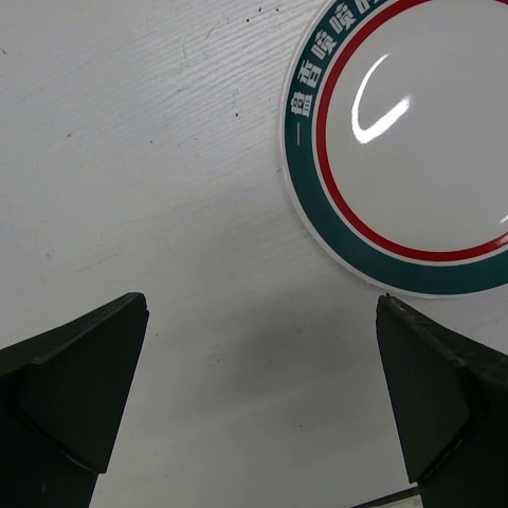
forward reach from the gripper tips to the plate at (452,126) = 11.6 centimetres
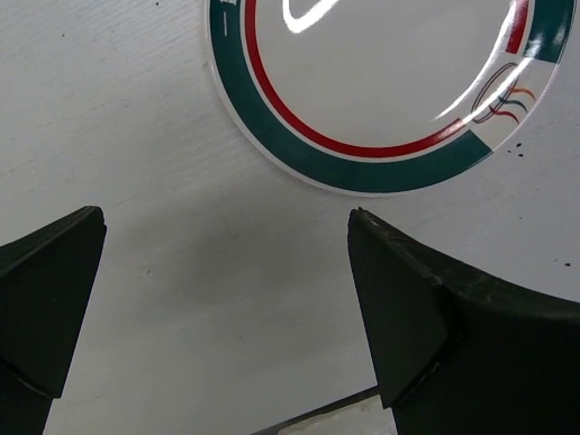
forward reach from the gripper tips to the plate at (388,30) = 11.5 centimetres
